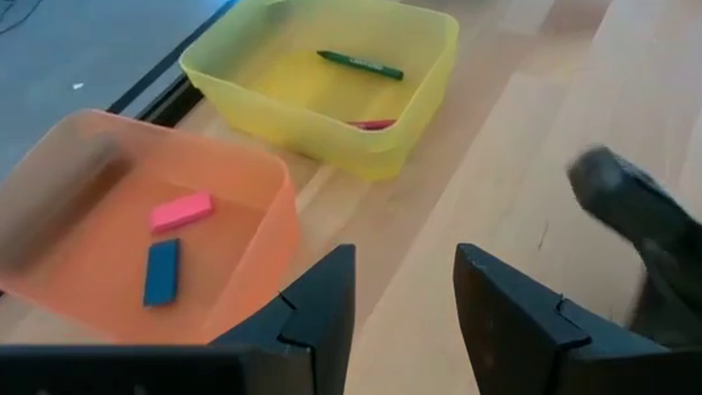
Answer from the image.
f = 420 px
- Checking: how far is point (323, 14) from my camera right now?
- 37.7 cm
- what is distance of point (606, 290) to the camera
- 25.5 cm
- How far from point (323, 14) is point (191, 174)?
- 18.2 cm
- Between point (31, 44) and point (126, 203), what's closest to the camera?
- Point (126, 203)
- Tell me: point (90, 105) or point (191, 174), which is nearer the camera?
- Point (191, 174)
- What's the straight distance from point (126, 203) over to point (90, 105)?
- 176.1 cm
